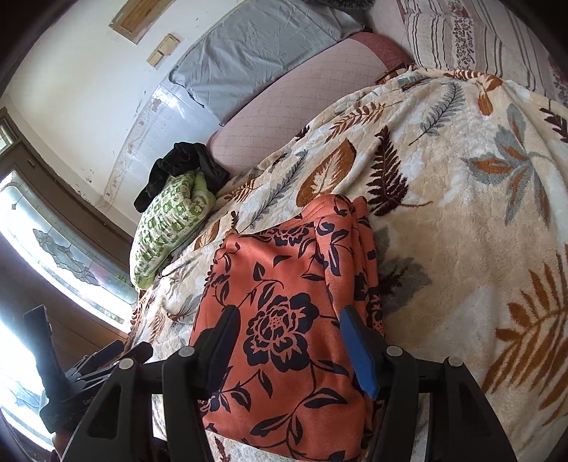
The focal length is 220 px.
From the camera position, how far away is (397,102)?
342 mm

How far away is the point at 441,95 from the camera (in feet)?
0.875

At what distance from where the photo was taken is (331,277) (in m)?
0.165

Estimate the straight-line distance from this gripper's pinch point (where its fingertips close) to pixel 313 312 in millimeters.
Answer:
29

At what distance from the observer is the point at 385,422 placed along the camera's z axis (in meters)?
0.043

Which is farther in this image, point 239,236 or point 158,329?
point 158,329

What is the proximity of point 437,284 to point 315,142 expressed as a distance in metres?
0.452

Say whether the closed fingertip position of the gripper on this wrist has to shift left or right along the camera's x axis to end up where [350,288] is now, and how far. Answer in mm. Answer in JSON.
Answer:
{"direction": "right", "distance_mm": 45}

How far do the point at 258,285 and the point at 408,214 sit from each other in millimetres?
181

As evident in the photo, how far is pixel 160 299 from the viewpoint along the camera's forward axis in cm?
61.1

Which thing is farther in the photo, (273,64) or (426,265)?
(273,64)

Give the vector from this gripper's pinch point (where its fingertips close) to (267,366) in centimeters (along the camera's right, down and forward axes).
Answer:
(-1.7, 5.2, 2.2)

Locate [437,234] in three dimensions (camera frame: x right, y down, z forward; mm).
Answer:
(143, -15, 174)

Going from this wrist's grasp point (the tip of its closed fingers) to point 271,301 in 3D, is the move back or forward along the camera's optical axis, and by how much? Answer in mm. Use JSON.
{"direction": "forward", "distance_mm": 67}

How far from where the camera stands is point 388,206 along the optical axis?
0.236 meters

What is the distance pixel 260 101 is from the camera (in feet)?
1.902

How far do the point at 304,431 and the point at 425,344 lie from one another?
0.355ft

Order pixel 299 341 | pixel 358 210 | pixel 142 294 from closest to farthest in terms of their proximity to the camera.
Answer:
pixel 299 341
pixel 358 210
pixel 142 294

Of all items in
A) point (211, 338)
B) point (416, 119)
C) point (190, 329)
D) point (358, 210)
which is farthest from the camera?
point (190, 329)

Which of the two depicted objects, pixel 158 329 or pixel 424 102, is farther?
pixel 158 329

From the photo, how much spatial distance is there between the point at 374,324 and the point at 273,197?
377mm

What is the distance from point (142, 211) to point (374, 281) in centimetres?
90.0

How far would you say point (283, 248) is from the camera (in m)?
0.245

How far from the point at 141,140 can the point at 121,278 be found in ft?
2.682

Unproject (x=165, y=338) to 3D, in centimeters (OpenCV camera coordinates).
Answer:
(-29.2, 20.8, 43.3)

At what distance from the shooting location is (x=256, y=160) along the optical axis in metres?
0.640

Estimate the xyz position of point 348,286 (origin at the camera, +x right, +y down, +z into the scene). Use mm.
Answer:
(44, 26, 155)
